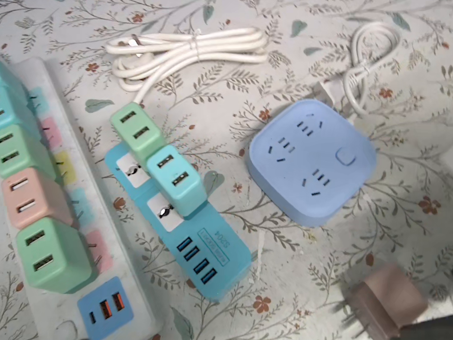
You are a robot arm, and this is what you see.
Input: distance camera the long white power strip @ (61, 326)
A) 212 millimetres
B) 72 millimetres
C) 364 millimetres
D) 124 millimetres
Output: A)
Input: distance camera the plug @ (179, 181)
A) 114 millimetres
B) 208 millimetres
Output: B)
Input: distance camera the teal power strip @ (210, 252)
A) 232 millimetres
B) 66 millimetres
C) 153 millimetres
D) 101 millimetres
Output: A)
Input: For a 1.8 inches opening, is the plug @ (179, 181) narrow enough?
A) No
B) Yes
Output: B)
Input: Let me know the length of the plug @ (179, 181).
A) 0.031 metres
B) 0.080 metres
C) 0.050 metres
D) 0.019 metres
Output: C)
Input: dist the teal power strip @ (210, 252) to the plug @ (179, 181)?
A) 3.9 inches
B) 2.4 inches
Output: B)
